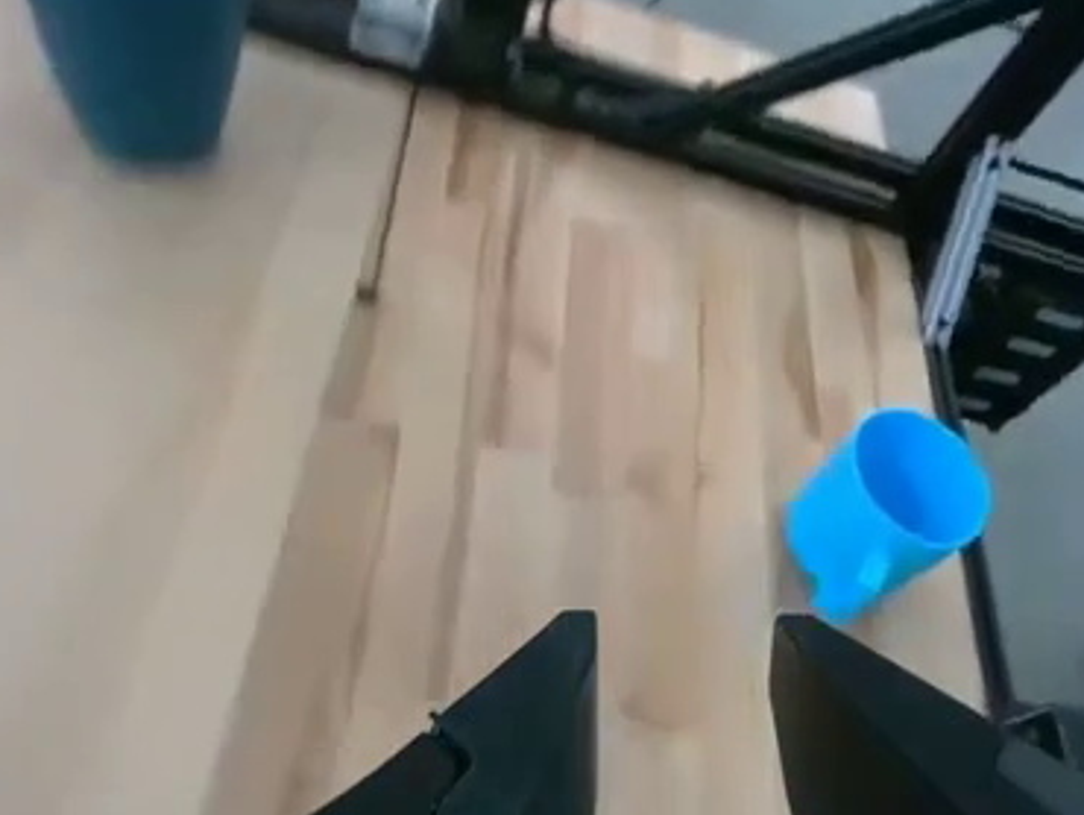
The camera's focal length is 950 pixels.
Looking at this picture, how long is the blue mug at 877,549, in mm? I'd put the blue mug at 877,549 at 114 mm.
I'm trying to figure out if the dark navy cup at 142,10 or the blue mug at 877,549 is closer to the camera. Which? Should be the dark navy cup.
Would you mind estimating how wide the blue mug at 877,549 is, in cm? About 7.9 cm, judging by the image.
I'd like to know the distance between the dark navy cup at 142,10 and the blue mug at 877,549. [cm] About 40.0 cm.
